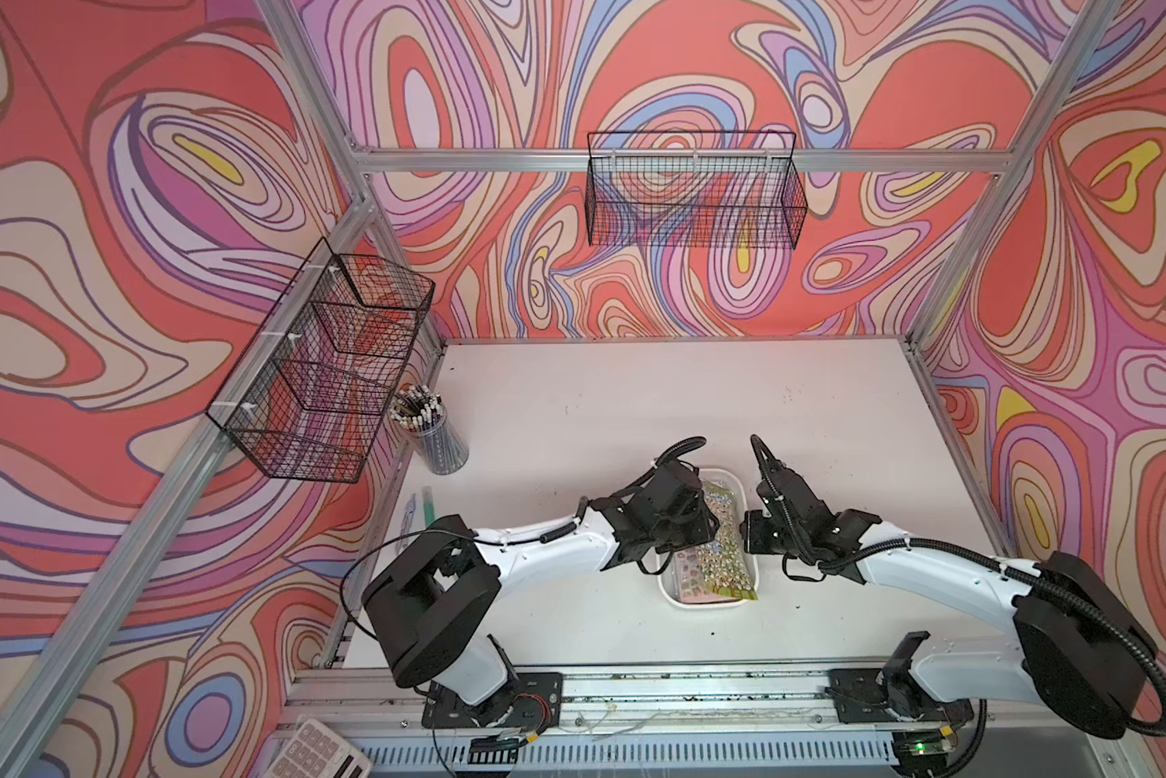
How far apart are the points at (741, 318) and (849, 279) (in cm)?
25.9
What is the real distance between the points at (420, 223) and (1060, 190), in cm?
115.6
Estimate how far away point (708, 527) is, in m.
0.742
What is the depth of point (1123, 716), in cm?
40.9
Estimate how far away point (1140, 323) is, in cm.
68.6
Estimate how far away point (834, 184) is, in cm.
97.9
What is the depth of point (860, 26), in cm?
78.5
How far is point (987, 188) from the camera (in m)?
0.964
